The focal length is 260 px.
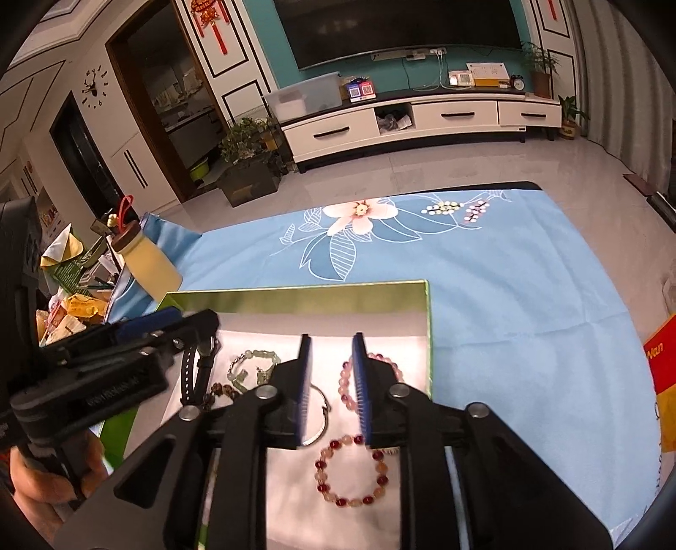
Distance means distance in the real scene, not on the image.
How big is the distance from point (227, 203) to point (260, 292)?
6.156ft

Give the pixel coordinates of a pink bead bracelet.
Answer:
(347, 380)

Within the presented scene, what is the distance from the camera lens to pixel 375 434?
6.8 cm

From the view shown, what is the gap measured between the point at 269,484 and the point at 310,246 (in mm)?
292

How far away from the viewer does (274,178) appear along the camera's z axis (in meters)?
1.635

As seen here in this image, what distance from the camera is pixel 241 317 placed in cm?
25.0

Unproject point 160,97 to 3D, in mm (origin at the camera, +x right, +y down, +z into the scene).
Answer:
(-2590, -2662, 2535)

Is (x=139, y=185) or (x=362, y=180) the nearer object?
(x=362, y=180)

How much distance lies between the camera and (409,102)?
1305 mm

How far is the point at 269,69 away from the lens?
1403mm

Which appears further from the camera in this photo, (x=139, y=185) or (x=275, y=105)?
(x=139, y=185)

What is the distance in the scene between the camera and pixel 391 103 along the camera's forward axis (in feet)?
4.322

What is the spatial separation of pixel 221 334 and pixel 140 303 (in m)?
0.233

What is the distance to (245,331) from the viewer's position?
27.3cm

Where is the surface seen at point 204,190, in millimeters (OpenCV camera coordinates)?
(-1344, -878, 2359)

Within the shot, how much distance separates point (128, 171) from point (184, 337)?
3.091 meters

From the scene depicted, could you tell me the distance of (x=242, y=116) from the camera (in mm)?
1673

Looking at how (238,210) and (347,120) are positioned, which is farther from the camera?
(238,210)
